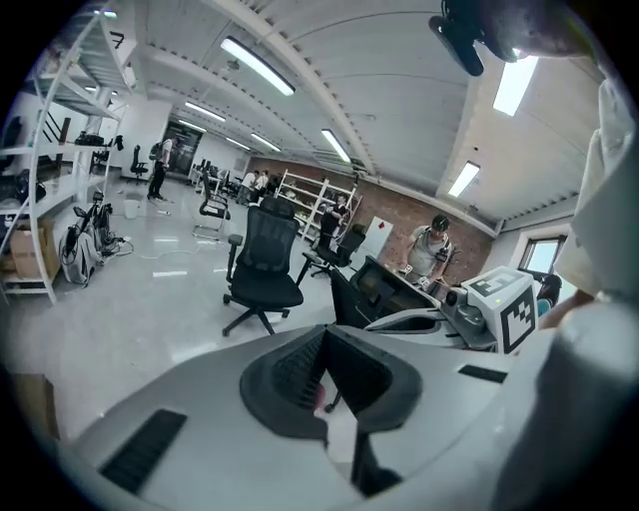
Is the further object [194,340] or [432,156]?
[432,156]

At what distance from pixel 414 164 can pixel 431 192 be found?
1.30 meters

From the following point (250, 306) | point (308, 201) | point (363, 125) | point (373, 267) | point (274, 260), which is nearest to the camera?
point (373, 267)

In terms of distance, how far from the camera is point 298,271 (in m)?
2.65

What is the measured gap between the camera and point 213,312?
109.6 centimetres

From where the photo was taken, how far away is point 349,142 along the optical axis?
313.2cm

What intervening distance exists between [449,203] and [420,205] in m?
0.81

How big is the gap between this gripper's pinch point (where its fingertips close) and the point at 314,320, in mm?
1686

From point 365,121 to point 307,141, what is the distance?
253.9 centimetres

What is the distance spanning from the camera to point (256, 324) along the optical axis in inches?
48.02

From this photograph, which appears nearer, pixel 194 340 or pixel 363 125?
pixel 194 340

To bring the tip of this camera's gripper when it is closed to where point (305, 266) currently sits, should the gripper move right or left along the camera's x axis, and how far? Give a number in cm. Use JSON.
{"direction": "left", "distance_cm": 15.7}

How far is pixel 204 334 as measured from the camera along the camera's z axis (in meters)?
0.88

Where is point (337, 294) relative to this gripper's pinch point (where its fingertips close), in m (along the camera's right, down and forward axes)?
(0.065, 0.145, 0.577)

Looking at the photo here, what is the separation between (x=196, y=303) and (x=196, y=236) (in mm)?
1601

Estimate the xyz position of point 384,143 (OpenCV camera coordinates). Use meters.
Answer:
(1.404, -2.464, 2.798)

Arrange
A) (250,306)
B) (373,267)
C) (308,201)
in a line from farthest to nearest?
(308,201) → (250,306) → (373,267)

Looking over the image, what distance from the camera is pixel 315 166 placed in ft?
17.89

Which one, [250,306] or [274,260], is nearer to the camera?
[250,306]

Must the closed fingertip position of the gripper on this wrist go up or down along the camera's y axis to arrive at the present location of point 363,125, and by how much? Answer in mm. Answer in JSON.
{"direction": "up", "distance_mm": 2690}

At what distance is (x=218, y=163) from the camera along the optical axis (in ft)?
15.92

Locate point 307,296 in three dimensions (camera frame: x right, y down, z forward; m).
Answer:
(-0.212, 0.615, 2.025)

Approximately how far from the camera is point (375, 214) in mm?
4442

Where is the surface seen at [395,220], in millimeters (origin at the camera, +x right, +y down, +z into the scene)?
(2157, -958, 4108)

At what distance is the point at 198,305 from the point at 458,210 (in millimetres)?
5374

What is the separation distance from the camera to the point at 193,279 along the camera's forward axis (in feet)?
4.23

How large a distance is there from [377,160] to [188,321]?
16.173 feet
